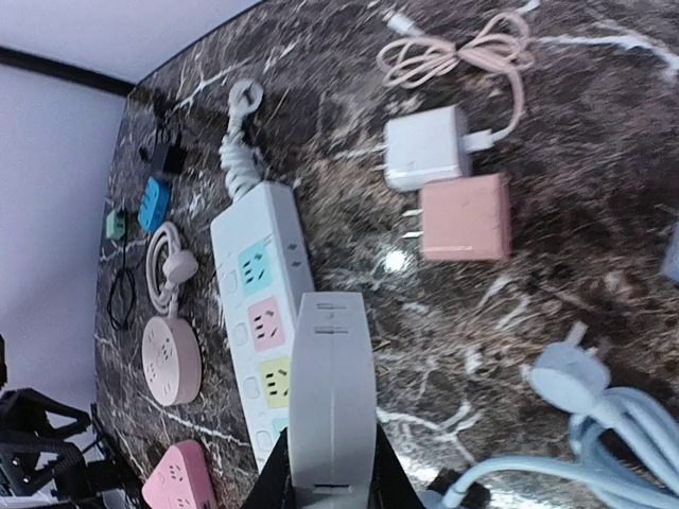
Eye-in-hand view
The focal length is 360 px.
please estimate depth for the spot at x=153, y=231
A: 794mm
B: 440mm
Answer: B
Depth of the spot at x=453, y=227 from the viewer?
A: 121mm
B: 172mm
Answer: B
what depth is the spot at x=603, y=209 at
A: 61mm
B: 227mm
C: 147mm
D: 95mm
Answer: C
